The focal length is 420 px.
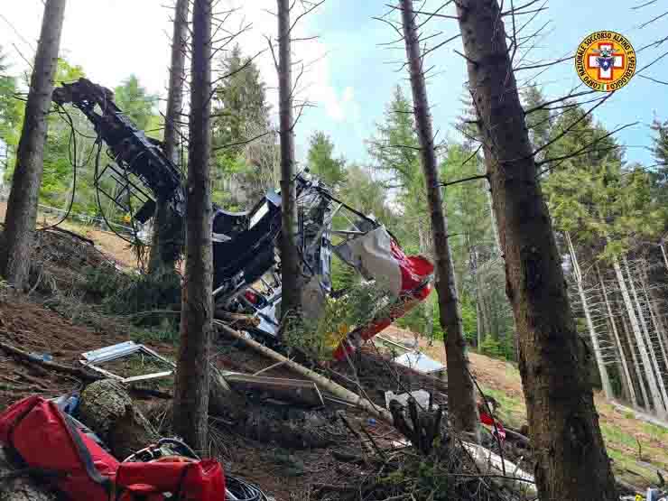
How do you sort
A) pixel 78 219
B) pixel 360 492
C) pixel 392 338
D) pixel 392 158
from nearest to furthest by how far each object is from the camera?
pixel 360 492 < pixel 392 338 < pixel 78 219 < pixel 392 158

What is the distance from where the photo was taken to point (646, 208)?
2014cm

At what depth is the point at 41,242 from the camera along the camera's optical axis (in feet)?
26.3

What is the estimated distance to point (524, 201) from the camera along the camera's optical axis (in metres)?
2.24

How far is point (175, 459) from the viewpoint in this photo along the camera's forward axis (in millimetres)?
2252

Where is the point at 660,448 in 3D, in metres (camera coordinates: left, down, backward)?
(-8.83, 5.35, -11.43)

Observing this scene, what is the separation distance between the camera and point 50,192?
24.1 meters

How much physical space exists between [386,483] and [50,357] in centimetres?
343

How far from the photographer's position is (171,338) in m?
6.30

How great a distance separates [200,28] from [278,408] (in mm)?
3987

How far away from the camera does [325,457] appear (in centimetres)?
440

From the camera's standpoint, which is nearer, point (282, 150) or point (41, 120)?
point (41, 120)

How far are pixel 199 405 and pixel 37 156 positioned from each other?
4.88 m

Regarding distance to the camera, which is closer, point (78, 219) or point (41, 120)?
point (41, 120)

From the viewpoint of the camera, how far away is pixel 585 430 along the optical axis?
1.94m

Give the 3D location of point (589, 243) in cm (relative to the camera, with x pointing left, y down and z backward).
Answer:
(-1334, -38, -2209)

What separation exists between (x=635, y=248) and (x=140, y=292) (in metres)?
22.6

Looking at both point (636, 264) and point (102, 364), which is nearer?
point (102, 364)

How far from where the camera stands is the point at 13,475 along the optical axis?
2025 mm

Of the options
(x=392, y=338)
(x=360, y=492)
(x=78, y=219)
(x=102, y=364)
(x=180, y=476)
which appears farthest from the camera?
(x=78, y=219)

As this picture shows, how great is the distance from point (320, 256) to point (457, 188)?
22.4m

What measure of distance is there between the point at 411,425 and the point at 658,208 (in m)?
22.6

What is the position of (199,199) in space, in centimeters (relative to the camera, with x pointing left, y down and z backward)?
(113, -43, -357)
